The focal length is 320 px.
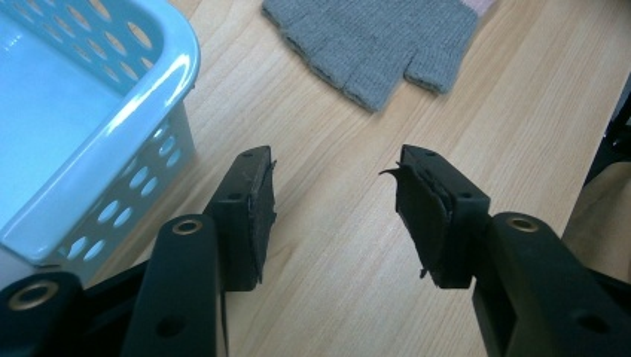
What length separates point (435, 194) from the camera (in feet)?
0.269

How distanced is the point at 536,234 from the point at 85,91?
0.610 feet

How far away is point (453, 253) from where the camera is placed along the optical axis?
3.09 inches

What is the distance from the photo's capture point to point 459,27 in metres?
0.206

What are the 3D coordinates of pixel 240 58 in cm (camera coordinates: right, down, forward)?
(-4.0, -6.6, 17.7)

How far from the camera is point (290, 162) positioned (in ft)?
0.542

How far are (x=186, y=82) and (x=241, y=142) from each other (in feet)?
0.272

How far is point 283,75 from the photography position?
0.589 feet

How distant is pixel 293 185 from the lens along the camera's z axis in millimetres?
162

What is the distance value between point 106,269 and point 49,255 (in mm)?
81

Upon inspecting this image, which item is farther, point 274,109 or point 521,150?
point 521,150

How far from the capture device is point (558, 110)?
21.7 cm

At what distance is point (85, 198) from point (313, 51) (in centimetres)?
14.3

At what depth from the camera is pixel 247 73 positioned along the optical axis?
6.88 inches

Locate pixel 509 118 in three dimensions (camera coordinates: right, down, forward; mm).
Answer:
(126, -38, 205)

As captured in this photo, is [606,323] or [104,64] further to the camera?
[104,64]

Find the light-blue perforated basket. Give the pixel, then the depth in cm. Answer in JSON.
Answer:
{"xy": [127, 118], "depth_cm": 7.5}

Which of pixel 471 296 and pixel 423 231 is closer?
pixel 423 231
